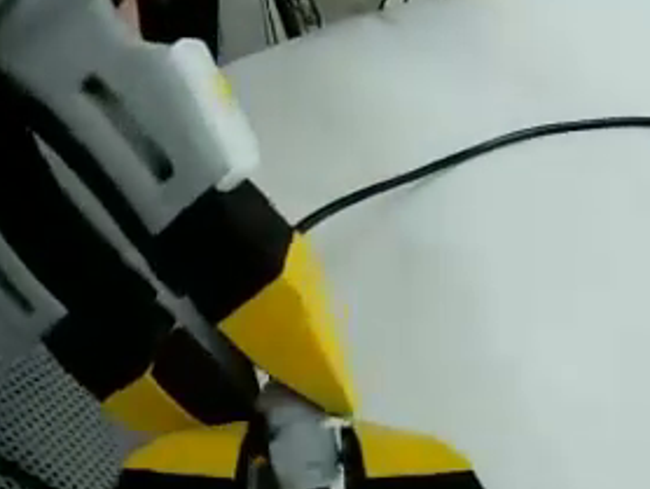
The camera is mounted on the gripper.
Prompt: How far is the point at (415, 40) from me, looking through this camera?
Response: Its depth is about 0.456 m.

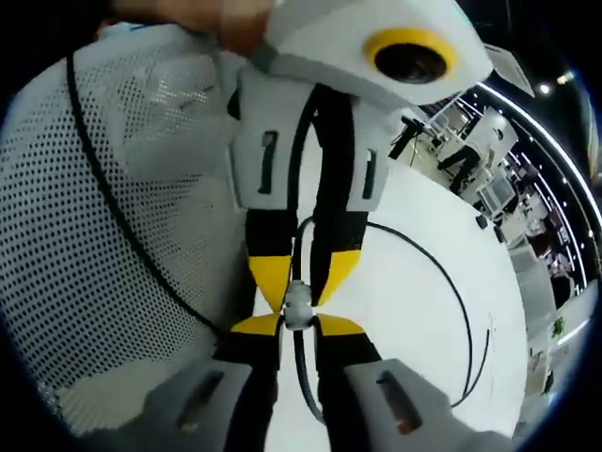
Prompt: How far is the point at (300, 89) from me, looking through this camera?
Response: Its depth is about 0.060 m.

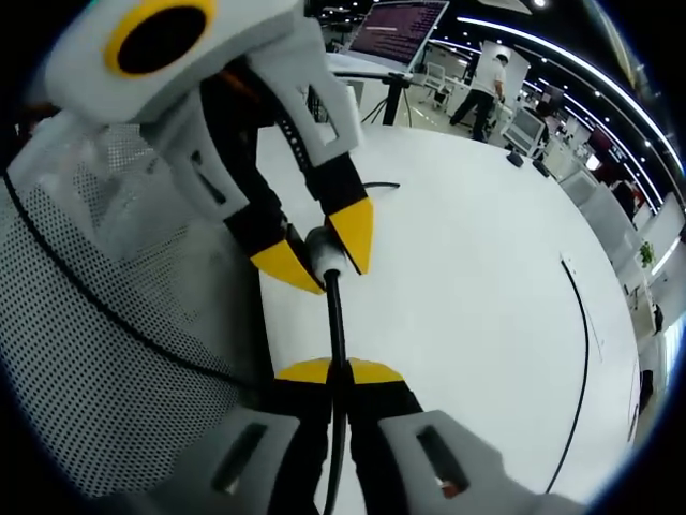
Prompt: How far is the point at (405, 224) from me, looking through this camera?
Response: Its depth is about 0.288 m.

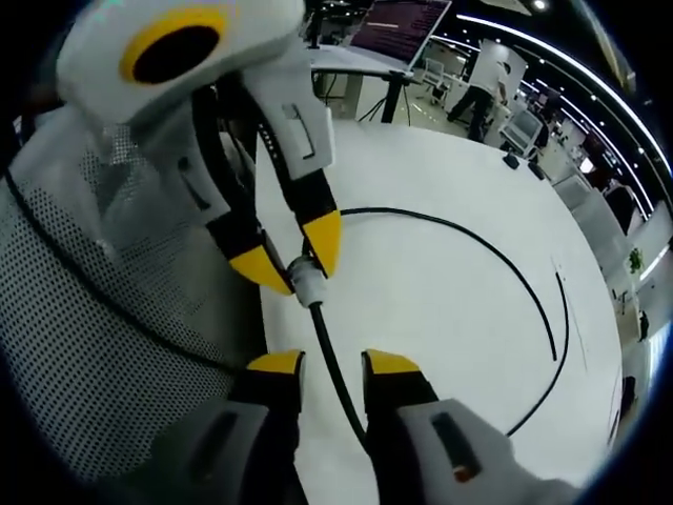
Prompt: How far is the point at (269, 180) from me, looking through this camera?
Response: Its depth is about 0.300 m.

